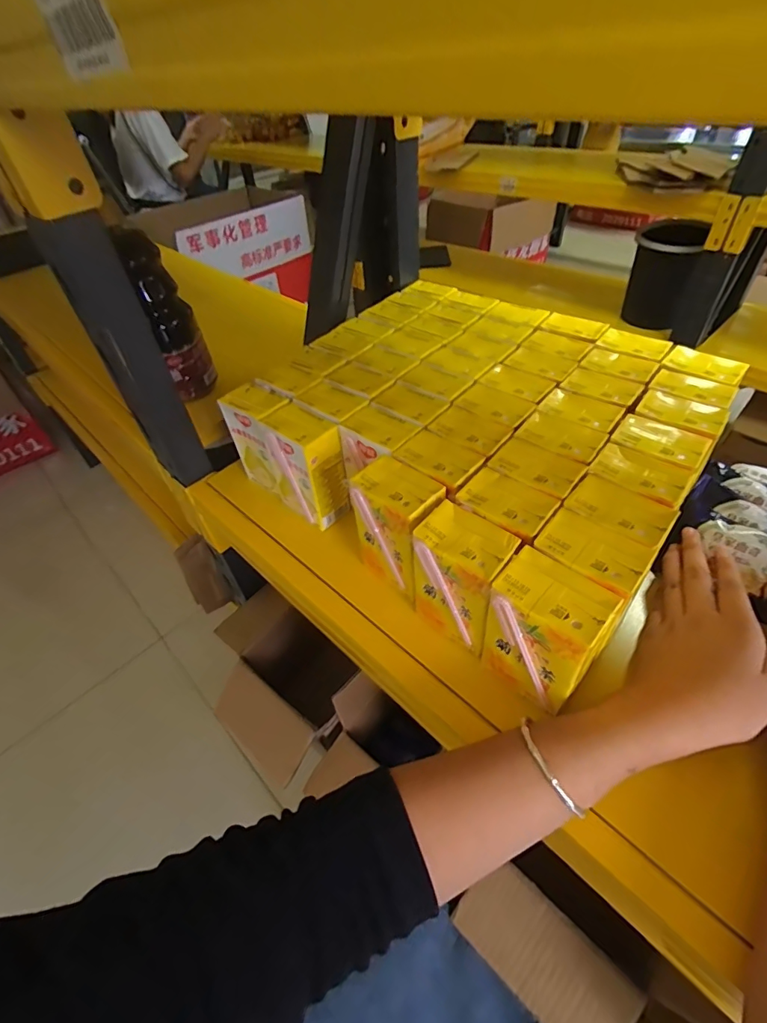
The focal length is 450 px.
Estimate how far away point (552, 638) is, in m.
0.276
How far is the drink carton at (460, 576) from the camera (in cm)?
33.7
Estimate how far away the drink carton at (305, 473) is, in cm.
43.9
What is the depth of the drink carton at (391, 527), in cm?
37.3
